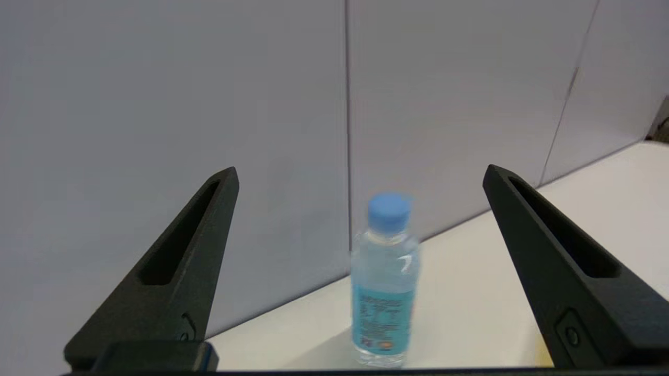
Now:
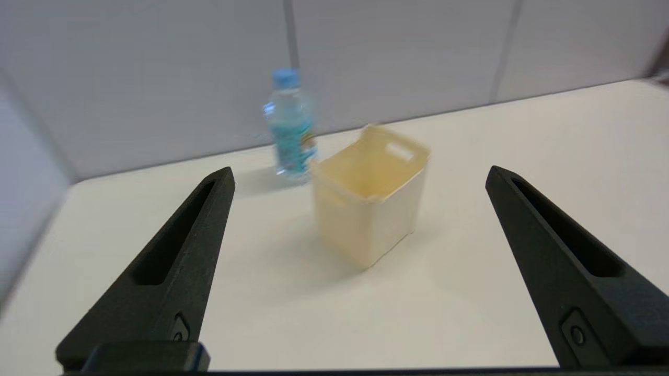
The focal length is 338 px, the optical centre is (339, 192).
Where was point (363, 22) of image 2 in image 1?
[435, 110]
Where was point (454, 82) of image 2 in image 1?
[512, 168]
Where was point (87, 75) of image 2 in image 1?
out of view
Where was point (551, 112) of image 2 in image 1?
[606, 187]
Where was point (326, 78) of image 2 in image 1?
[387, 186]
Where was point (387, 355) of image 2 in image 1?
out of view
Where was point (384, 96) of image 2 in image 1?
[446, 198]
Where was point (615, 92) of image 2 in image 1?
[639, 156]
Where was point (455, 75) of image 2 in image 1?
[514, 161]
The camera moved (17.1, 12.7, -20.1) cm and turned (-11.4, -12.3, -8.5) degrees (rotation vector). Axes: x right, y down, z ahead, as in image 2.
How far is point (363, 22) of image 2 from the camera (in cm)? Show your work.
Match in image 1: (435, 110)
Lens distortion: small
Without the rotation = (435, 110) rotated by (11.4, 12.3, 8.5) degrees = (550, 46)
Disparity in x = 550 - 363 = 187 px
Pixels from centre = 550 - 339 = 211 px
Depth = (focal length * move right - pixels from centre * move ahead) / disparity = (338 * 17.1 - 211 * (-20.1)) / 187 = (5779.8 - (-4241.1)) / 187 = 10020.9 / 187 = 53.6 cm
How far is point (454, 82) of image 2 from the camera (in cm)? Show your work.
Match in image 1: (512, 168)
Lens distortion: small
Without the rotation = (512, 168) rotated by (11.4, 12.3, 8.5) degrees = (632, 127)
Disparity in x = 632 - 454 = 178 px
Pixels from centre = 632 - 339 = 293 px
Depth = (focal length * move right - pixels from centre * move ahead) / disparity = (338 * 17.1 - 293 * (-20.1)) / 178 = (5779.8 - (-5889.3)) / 178 = 11669.1 / 178 = 65.6 cm
